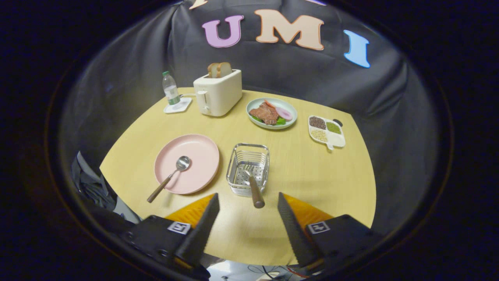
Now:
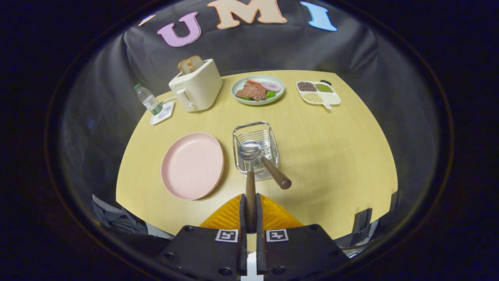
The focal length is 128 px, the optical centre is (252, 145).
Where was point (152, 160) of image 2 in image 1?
[151, 146]
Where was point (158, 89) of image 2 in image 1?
[183, 81]
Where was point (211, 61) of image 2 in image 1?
[239, 72]
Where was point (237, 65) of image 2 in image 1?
[263, 83]
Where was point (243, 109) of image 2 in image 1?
[252, 128]
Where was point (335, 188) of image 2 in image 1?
hidden
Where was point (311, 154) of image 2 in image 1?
[297, 186]
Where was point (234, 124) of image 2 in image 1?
[238, 139]
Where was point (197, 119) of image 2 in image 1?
[207, 123]
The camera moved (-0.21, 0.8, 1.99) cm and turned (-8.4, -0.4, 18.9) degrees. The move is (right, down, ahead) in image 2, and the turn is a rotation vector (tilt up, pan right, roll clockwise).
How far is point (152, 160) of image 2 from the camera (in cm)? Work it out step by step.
Same point in image 1: (151, 146)
Lens distortion: too large to triangulate
Depth by eye ~ 36.9 cm
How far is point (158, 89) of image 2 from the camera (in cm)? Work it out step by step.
Same point in image 1: (183, 81)
Lens distortion: too large to triangulate
Depth by eye ~ 67.2 cm
